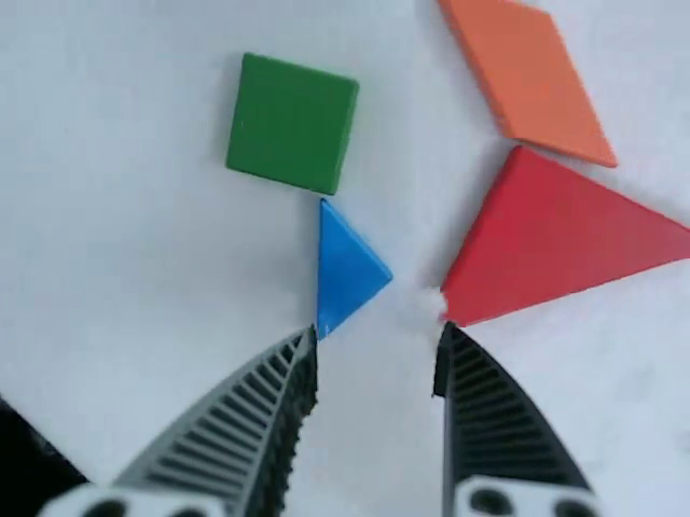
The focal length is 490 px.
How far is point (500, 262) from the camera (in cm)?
15.4
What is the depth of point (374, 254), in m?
0.16
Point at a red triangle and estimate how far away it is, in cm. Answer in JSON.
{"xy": [561, 242], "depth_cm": 15.1}
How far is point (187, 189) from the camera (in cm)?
16.4
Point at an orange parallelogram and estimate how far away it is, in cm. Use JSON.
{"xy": [528, 75], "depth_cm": 14.3}
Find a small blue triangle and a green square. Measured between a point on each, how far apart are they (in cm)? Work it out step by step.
Small blue triangle: at (345, 269), depth ≈ 16.0 cm
Green square: at (291, 124), depth ≈ 14.7 cm
Offset in the image plane ≈ 4.7 cm
Depth offset = 16.0 − 14.7 = 1.3 cm
Total distance = √(offset in the image plane² + depth offset²) = √(4.7² + 1.3²) = 4.9 cm
